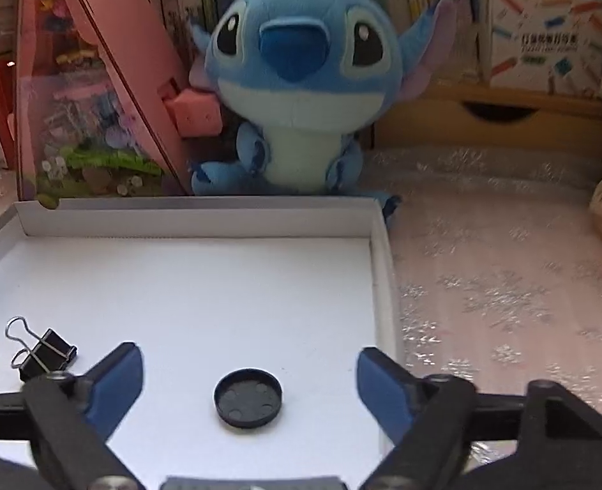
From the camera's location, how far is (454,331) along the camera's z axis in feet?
0.884

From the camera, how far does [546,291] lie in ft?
0.961

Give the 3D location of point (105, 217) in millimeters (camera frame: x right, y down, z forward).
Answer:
(-155, -22, 357)

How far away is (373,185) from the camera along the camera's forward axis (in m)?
0.410

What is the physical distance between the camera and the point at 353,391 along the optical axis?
0.775 ft

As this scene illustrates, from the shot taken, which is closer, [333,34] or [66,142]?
[333,34]

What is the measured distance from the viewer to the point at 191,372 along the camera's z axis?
248 millimetres

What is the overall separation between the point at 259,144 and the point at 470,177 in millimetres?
191

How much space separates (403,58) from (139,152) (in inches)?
9.04

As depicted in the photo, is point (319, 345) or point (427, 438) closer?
point (427, 438)

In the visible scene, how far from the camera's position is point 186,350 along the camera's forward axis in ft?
0.854

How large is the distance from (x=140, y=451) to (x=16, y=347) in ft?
0.391

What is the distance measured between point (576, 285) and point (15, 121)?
46.9 cm

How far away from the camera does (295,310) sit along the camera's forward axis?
0.943 ft

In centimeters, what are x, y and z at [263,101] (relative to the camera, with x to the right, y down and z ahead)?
(-2.6, -10.1, 32.5)

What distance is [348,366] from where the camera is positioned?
0.249 meters

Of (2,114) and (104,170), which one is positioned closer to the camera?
(104,170)
